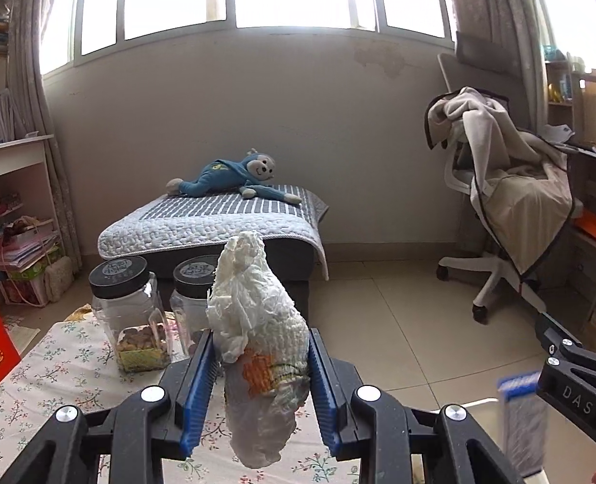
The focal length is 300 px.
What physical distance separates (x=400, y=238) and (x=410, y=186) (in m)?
0.25

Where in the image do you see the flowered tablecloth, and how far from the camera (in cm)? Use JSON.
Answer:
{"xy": [41, 409], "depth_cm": 26.2}

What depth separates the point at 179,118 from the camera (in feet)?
3.53

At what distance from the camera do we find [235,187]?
3.085 ft

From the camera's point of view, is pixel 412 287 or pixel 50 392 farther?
pixel 412 287

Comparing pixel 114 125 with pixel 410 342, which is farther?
pixel 114 125

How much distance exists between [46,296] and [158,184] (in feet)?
2.42

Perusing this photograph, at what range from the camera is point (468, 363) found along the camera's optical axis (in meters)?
0.73

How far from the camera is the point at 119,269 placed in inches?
14.27

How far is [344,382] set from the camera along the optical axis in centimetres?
8.4

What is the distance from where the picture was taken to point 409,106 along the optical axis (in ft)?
3.73

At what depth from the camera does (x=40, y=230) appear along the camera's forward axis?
3.040ft

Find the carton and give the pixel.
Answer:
[523,423]

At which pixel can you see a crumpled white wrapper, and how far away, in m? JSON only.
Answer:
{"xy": [262, 361], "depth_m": 0.093}

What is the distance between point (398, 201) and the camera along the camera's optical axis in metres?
1.29

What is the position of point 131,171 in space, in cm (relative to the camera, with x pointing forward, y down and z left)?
(112.7, -32.5, 71.6)

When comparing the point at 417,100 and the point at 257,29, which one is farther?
the point at 417,100

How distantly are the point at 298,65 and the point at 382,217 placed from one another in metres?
0.75

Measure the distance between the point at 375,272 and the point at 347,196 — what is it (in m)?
0.35

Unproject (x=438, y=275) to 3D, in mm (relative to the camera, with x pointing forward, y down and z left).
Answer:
(1217, 138, -634)
